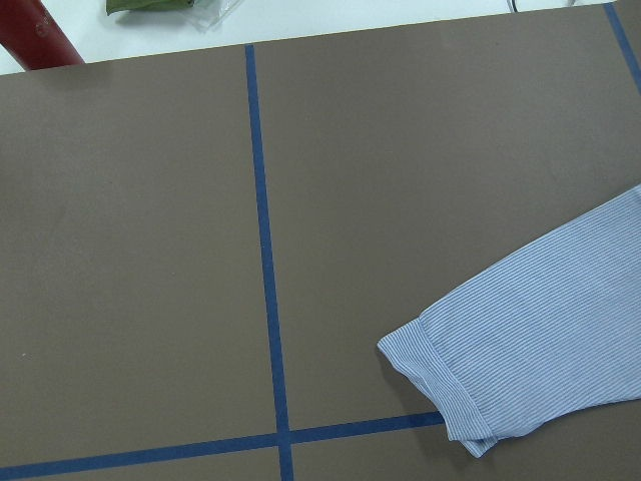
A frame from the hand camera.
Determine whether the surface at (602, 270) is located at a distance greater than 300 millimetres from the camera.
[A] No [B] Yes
[B] Yes
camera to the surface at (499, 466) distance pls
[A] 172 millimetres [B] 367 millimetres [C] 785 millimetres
[B] 367 millimetres
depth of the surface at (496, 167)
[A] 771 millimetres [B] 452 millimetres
[B] 452 millimetres
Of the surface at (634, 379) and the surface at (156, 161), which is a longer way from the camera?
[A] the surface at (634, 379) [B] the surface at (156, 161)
[B] the surface at (156, 161)
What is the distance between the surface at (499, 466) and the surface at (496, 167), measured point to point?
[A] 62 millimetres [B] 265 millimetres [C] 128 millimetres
[B] 265 millimetres
